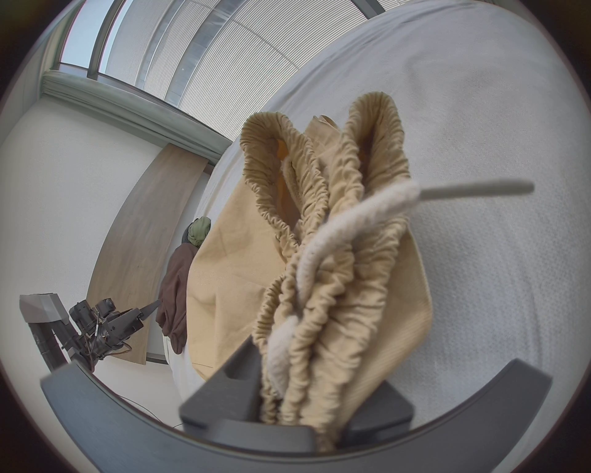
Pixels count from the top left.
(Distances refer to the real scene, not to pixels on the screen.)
- Distance between the point at (166, 341) and the point at (152, 217) please
- Roughly 29.5 in
- Can you see whether the point at (166, 341) or the point at (150, 229) is farther from the camera?
- The point at (150, 229)
- Identify the one closer to the camera: the point at (322, 113) or the point at (195, 171).
- The point at (322, 113)
- Camera-to-point at (189, 133) range?
- Roughly 37.2 in
